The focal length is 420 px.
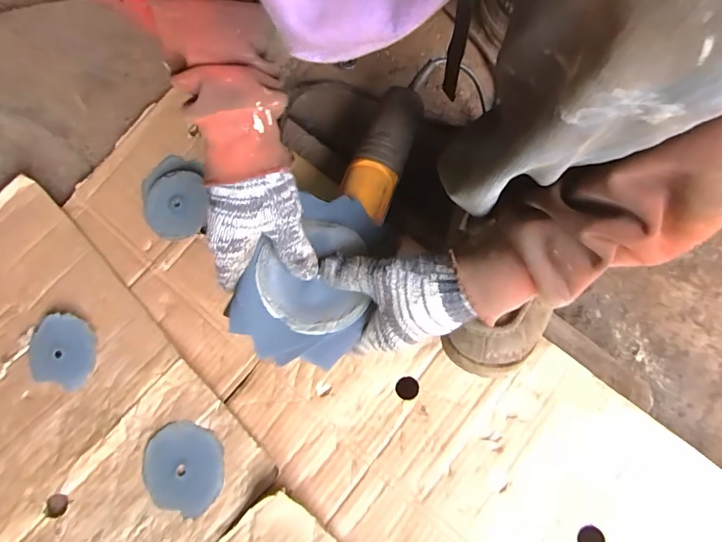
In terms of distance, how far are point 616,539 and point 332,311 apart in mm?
341

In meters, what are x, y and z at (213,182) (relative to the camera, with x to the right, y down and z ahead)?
(-0.120, -0.072, 0.339)

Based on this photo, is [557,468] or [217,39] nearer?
[217,39]

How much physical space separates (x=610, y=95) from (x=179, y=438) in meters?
0.476

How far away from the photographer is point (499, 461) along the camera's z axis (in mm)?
419

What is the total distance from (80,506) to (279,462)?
212 mm

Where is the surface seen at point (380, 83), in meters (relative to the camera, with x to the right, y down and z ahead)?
(0.026, -0.254, 0.566)

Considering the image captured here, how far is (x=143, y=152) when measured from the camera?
0.531 meters

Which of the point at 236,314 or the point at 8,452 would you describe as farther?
the point at 8,452

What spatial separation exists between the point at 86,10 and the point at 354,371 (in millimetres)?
625

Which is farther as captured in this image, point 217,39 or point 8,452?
point 8,452

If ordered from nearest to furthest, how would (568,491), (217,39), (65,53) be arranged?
(217,39), (568,491), (65,53)

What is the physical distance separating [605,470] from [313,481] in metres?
0.289

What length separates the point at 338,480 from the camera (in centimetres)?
42.9

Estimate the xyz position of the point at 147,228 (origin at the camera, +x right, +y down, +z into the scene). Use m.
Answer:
(-0.263, -0.052, 0.511)

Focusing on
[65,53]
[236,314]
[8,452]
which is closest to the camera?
[236,314]

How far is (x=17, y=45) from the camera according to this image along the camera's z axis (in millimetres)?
589

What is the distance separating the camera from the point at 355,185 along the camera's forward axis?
43.4cm

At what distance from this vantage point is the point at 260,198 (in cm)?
33.3

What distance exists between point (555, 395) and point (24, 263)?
0.628 metres

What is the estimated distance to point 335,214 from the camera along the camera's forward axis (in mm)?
411

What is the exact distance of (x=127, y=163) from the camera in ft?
1.738

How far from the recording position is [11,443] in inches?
17.81
